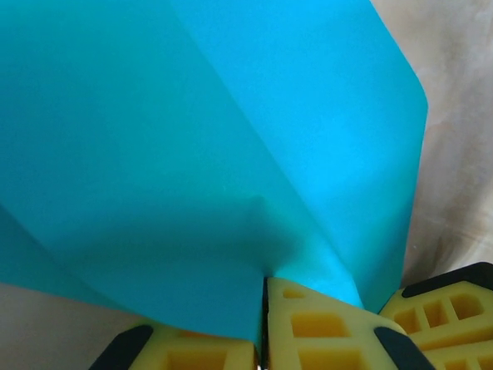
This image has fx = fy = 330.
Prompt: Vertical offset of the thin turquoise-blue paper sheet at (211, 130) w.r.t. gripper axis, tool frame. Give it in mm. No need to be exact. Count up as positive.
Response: +48

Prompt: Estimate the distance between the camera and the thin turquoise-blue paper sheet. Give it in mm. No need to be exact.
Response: 73

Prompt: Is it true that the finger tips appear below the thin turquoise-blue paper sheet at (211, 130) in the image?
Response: yes

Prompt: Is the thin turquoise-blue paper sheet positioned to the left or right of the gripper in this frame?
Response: left

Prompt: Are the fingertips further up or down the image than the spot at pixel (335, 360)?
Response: up

